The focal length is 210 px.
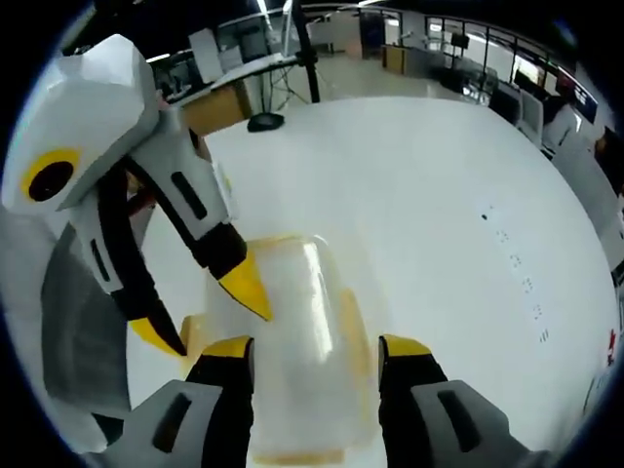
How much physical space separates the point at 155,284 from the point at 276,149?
33.2cm

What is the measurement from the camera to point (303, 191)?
0.300m

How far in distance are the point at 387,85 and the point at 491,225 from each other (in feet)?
12.378

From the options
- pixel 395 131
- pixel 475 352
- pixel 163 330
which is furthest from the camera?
pixel 395 131

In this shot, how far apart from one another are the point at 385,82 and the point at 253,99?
2.732 meters

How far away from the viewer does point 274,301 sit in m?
0.215

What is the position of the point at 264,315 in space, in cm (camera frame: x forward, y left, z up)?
(12.1, 3.2, -4.8)

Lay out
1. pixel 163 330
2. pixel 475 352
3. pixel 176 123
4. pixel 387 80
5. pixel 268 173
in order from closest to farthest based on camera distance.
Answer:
pixel 176 123, pixel 163 330, pixel 475 352, pixel 268 173, pixel 387 80

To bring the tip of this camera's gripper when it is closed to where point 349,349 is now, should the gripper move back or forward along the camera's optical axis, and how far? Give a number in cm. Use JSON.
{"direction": "forward", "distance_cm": 5.0}

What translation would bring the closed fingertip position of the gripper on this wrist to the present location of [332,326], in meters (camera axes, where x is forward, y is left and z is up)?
(0.066, -0.006, -0.031)

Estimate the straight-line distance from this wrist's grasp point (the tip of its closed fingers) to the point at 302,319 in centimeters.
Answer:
8.1

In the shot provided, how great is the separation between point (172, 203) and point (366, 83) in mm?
3928

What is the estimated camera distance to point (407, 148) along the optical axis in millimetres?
339

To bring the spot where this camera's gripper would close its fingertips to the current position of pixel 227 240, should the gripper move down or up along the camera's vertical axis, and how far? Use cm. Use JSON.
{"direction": "up", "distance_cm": 5.5}

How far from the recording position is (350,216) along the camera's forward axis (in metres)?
0.264

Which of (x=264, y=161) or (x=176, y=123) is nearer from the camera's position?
(x=176, y=123)

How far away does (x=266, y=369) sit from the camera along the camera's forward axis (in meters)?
0.175

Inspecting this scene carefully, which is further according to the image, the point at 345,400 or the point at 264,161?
the point at 264,161

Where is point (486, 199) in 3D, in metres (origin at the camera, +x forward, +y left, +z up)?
(0.253, -0.285, 0.067)

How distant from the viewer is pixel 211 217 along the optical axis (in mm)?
91

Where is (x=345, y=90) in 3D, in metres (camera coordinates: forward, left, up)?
(2.570, -0.471, 2.323)

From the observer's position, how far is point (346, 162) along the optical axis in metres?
0.329

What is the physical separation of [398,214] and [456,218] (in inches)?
3.59

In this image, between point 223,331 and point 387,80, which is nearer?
point 223,331

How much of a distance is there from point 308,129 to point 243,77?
0.309 metres

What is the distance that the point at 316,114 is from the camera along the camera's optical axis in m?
0.461

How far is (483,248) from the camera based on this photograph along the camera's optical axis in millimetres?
210
